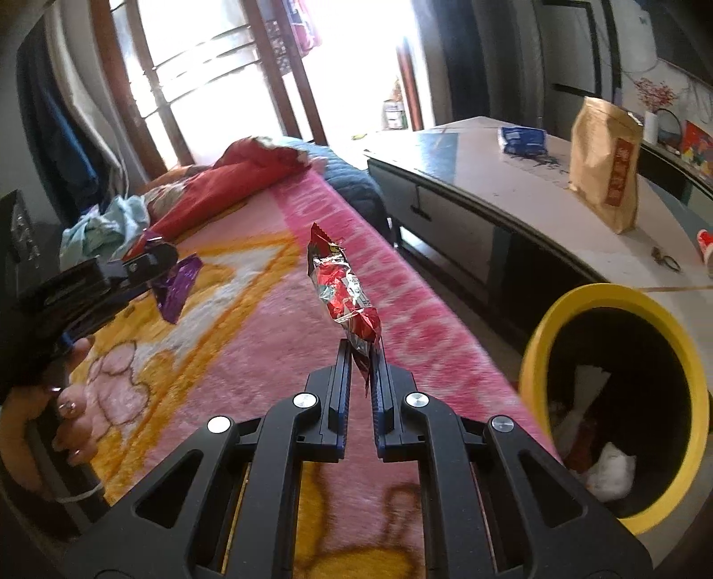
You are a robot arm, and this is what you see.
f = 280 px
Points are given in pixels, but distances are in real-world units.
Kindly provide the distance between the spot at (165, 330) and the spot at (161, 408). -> The distance is about 10.4 cm.
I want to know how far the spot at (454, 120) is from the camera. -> The depth is 144.1 cm.
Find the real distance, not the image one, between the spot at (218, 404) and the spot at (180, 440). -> Best guess: 4.9 cm.
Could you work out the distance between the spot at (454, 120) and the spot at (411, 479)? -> Approximately 184.5 cm.
